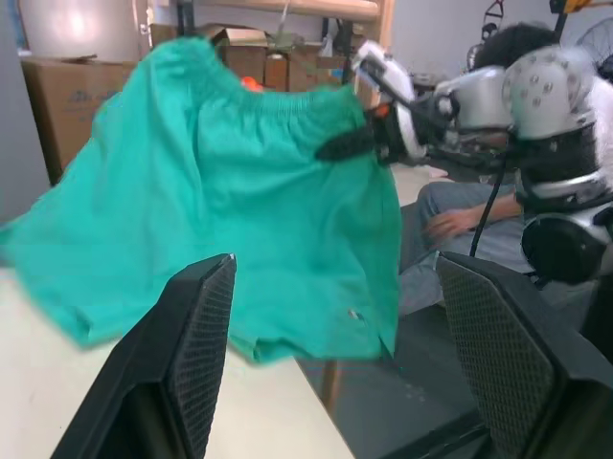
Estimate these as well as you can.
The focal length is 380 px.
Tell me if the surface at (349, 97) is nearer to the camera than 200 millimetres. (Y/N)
N
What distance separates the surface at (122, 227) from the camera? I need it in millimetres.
approx. 382 millimetres
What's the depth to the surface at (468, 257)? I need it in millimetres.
approx. 98 millimetres
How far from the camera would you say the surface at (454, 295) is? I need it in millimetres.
approx. 95 millimetres
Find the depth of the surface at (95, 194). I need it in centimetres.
approx. 38.1 centimetres
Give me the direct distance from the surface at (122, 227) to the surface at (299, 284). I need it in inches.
approx. 7.5 inches
